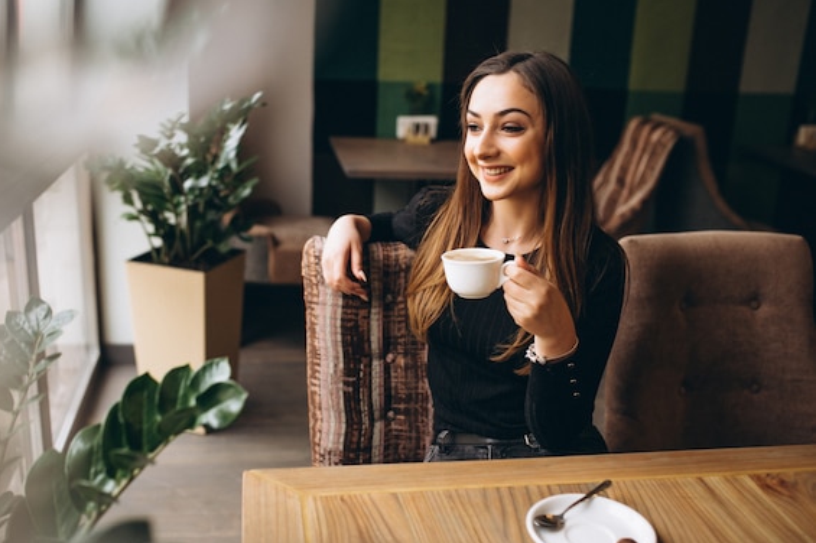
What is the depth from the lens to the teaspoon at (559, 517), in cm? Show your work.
Opposite edges: (534, 524), (612, 484)
Real size across the line of sight ~ 11.3 cm
Size in pixels = sqrt((612 - 534)**2 + (524 - 484)**2) = 88 px
Focal length ~ 840 px
Depth = focal length * real size / size in pixels = 840 * 11.3 / 88 = 107.9 cm
